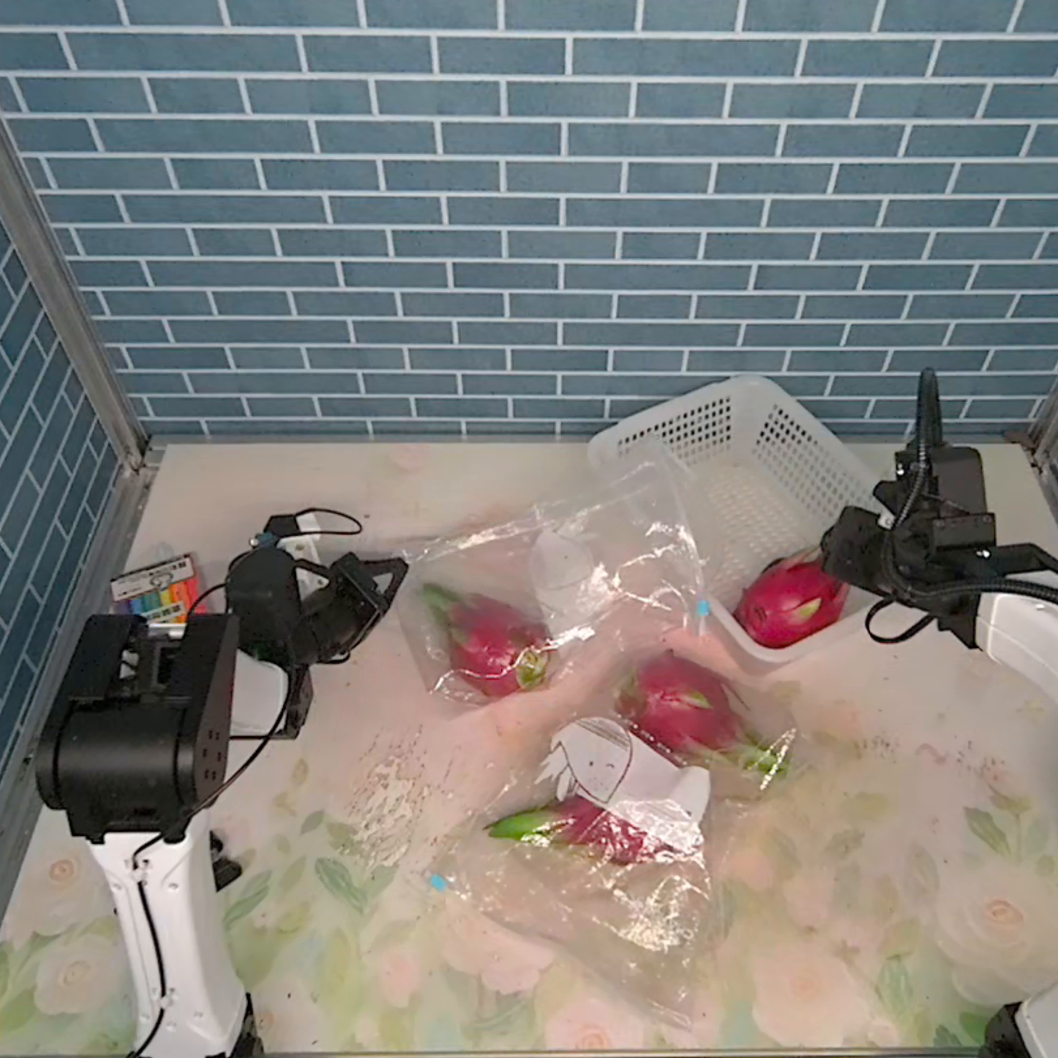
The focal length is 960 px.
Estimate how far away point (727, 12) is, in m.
0.864
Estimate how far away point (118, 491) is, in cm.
124.1
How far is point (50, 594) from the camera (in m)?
1.083
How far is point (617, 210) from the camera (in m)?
1.016
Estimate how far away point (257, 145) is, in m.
0.956
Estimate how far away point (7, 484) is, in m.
0.995
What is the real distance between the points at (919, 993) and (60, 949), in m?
0.744
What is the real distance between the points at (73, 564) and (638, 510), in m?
0.670
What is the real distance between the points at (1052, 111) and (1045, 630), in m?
0.602
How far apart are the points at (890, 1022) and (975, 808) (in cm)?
22.4
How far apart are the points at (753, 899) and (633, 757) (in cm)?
17.0
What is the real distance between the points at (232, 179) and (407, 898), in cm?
73.1
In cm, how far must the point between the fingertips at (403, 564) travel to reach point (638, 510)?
25.8
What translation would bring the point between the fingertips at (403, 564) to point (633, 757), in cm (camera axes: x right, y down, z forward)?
23.2, 16.7, -16.0
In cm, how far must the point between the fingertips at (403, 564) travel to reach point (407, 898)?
33.5
